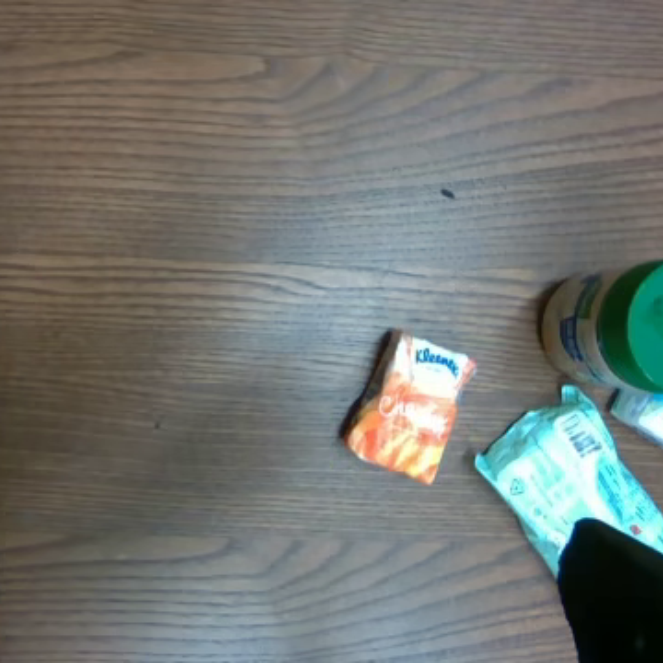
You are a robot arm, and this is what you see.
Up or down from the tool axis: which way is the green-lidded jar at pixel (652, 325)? In the gripper's frame, the vertical direction toward the green-lidded jar at pixel (652, 325) is down.
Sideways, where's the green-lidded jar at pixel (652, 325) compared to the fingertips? Looks like 17.8 cm right.
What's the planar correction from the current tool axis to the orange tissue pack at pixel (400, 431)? Aligning the claw with the orange tissue pack at pixel (400, 431) in the gripper's frame takes 7.0 cm right and 12.1 cm down.
